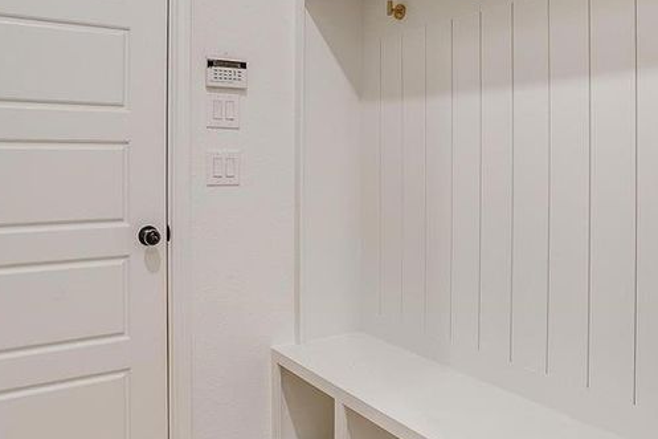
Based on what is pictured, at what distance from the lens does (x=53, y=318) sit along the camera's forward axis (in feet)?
6.28

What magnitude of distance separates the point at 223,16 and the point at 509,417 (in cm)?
157

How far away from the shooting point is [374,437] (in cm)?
197

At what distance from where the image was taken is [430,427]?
161 cm

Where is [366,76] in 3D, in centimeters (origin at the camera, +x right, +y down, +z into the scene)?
(15, -57, 237)

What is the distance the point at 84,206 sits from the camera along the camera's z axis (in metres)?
1.92

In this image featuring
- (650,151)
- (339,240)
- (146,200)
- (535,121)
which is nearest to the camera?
(650,151)

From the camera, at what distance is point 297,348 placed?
2289 mm

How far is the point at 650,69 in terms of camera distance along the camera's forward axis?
55.1 inches

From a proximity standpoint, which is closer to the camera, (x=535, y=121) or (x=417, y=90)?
(x=535, y=121)

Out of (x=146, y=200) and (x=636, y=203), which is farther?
(x=146, y=200)

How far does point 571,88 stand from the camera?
62.3 inches

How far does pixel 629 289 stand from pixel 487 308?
48cm

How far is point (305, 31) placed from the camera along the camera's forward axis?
7.34 feet

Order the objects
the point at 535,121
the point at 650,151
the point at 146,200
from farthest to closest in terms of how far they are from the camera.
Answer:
the point at 146,200 > the point at 535,121 > the point at 650,151

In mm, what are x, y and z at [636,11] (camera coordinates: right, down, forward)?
(739, -500, 1412)

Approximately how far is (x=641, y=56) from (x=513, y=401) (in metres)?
0.99

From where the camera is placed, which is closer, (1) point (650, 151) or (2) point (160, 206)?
(1) point (650, 151)

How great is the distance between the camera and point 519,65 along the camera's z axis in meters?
1.72

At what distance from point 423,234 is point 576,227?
618mm

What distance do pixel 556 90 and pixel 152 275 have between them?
138cm

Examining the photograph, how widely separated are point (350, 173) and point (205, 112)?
0.62 meters

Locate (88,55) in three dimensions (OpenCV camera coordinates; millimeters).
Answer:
(-742, -510, 1877)
